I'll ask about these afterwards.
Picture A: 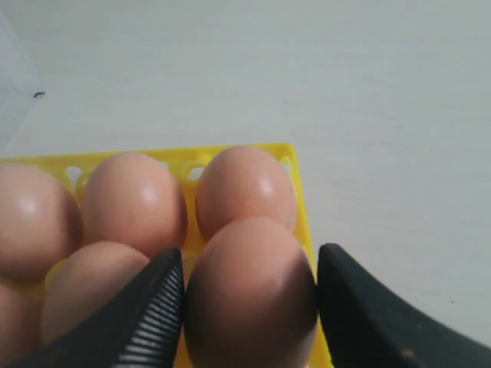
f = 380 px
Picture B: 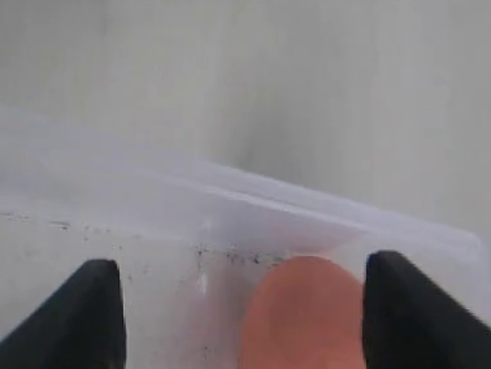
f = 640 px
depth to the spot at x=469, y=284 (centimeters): 29.8
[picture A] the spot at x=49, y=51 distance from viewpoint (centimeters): 31.7
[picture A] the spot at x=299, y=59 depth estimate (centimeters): 29.6
